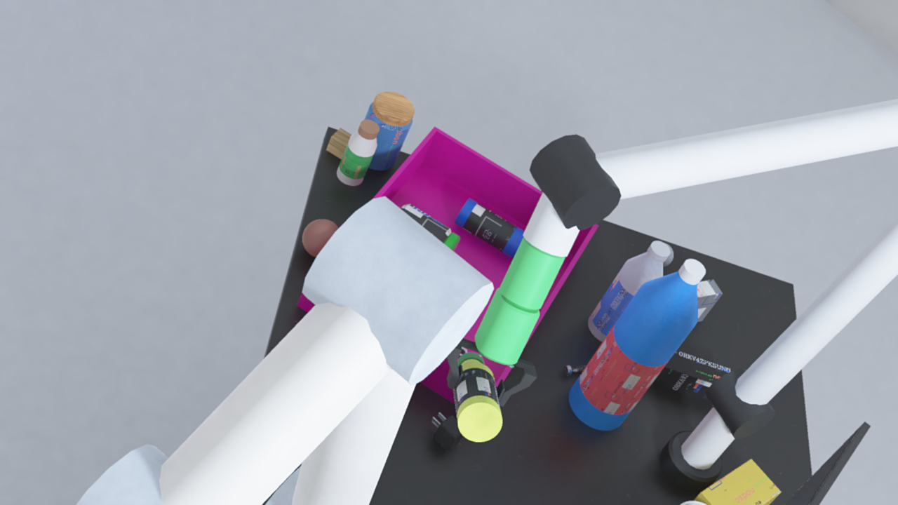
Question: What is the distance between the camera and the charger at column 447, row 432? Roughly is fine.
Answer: 6 ft

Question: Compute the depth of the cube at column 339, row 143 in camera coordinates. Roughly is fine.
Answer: 7 ft

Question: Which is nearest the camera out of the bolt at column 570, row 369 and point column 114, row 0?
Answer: The bolt at column 570, row 369

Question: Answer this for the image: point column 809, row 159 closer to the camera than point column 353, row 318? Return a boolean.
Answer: False

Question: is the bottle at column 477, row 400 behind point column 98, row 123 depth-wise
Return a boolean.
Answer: False

